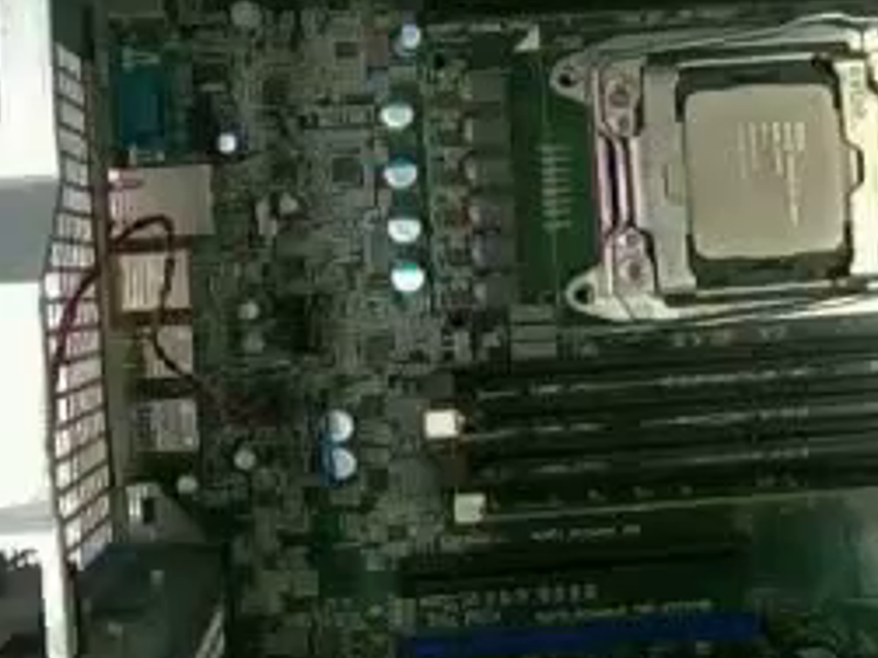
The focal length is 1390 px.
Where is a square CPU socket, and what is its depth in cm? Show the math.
Pixel: (771, 169)
Edge pixels: (767, 85), (767, 260)
Size in pixels = 260 - 85 = 175 px
True size ≈ 4.4 cm
Depth = focal length · true size / size in pixels = 1390 · 4.4 / 175 = 34.9 cm
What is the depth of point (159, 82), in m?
0.352
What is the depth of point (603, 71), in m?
0.356
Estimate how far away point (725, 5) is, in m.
0.358
